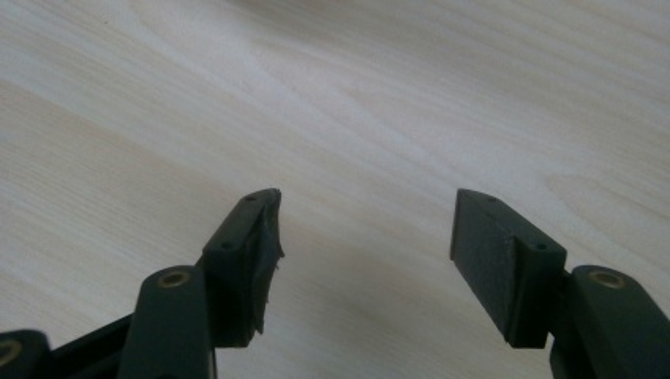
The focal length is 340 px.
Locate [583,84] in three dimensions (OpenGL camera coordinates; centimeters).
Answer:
(10.8, 4.6, -14.8)

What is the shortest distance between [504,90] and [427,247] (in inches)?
3.02

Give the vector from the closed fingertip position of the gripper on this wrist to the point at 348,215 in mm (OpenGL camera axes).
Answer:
(-3, -5, -40)

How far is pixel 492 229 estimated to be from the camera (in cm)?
8.2

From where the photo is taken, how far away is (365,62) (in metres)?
0.155

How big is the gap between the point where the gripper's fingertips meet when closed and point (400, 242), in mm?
47

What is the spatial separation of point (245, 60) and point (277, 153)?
0.151 feet

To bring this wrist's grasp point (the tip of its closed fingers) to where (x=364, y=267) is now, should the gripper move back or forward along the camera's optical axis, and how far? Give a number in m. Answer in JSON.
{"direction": "forward", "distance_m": 0.039}

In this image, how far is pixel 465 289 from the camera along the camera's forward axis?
0.488ft

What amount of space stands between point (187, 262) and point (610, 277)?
15.3 centimetres

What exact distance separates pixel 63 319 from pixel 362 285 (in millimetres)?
141

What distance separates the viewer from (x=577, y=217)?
14.7 cm

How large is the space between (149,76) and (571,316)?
0.181 m

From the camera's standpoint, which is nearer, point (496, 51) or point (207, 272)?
point (207, 272)

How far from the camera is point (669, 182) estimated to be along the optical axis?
145 mm

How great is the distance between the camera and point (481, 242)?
0.087m

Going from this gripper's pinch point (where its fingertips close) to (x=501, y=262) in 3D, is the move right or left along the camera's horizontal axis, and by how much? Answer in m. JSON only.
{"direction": "right", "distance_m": 0.029}

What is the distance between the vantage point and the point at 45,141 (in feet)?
0.537

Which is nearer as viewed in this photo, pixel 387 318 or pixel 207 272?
pixel 207 272

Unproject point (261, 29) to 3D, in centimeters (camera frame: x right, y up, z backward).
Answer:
(-3.4, 7.4, -15.8)

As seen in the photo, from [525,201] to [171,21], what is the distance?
181mm

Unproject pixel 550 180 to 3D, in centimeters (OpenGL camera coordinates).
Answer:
(9.4, 0.4, -14.8)

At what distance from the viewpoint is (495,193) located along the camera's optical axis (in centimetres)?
14.9

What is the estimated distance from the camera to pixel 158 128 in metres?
0.160

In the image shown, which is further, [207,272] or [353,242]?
[353,242]
